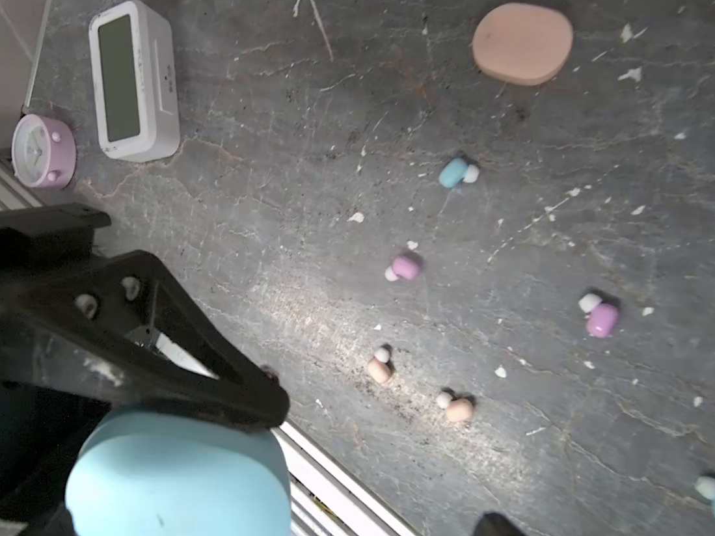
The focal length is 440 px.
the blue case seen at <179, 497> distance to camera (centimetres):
10
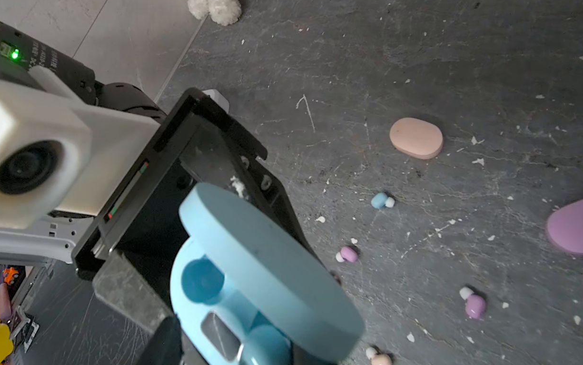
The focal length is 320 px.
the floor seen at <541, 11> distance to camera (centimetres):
42
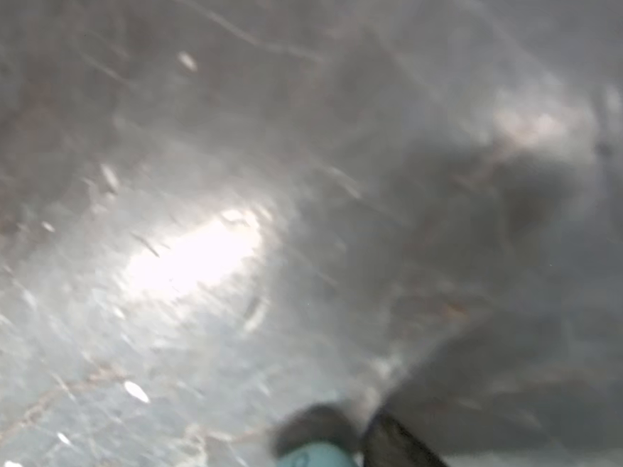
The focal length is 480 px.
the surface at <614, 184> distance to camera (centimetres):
8
